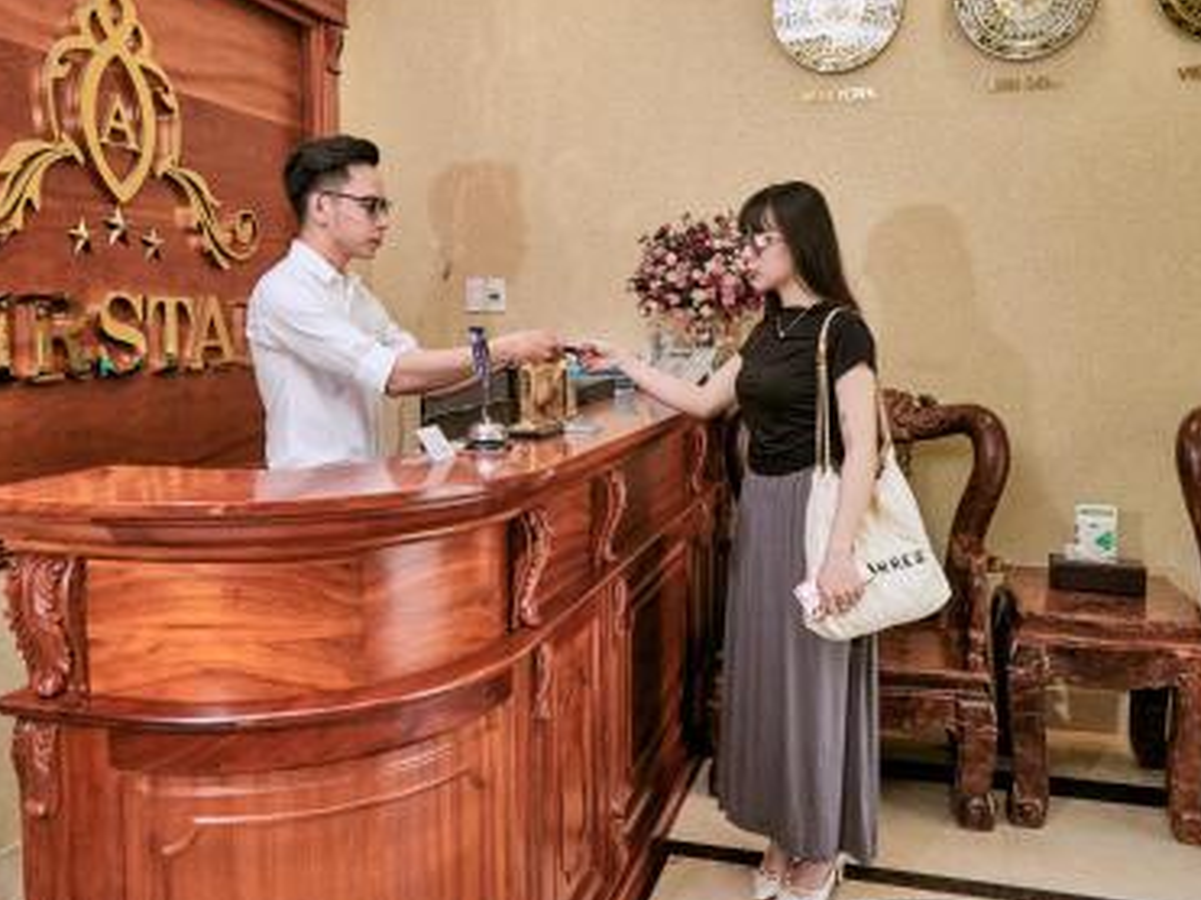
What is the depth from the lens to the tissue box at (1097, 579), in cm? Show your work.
Edge pixels: (1047, 571), (1146, 581)
Physical size across the line of sight ≈ 28.3 cm
Size in the image = √((1146 − 1047)² + (581 − 571)²) = 100 px
Focal length ≈ 1070 px
Depth = focal length × physical size ÷ size in the image = 1070 × 28.3 ÷ 100 = 302.8 cm
